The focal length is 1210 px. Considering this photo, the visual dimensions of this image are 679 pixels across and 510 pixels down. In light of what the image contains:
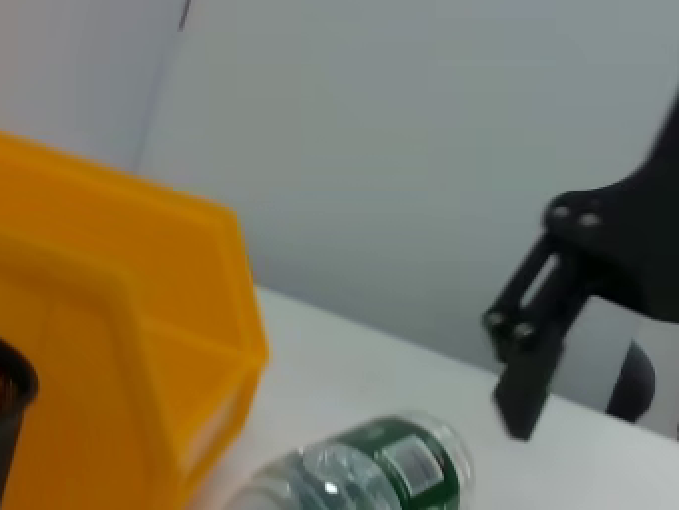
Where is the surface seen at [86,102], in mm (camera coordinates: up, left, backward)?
(100, 166, -786)

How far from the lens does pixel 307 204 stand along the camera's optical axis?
2.948 feet

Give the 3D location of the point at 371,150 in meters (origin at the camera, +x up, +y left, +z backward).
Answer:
(0.076, -0.023, -0.883)

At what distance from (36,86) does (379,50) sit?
26.1 centimetres

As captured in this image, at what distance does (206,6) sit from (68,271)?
0.503 m

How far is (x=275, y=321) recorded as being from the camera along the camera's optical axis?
2.623 ft

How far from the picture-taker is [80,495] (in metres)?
0.434

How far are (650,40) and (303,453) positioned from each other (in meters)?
0.487

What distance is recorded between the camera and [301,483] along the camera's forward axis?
452 millimetres

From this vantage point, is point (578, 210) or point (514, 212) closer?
point (578, 210)

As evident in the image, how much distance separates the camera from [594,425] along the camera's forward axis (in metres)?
0.789

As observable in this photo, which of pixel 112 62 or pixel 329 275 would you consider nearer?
pixel 112 62

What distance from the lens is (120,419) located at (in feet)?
1.379

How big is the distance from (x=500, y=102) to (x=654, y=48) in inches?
4.28

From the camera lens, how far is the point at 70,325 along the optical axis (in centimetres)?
41.4

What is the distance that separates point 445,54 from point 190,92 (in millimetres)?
189

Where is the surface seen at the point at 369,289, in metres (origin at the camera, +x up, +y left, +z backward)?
(-0.026, -0.022, -0.908)

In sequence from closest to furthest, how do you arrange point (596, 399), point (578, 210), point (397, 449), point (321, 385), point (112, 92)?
point (578, 210) → point (397, 449) → point (321, 385) → point (112, 92) → point (596, 399)

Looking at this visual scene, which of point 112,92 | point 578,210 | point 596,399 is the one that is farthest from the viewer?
point 596,399

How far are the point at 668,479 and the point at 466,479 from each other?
25.1 cm

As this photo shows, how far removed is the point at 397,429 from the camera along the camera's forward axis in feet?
1.685

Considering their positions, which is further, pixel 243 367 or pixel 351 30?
pixel 351 30

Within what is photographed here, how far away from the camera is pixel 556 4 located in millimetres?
842
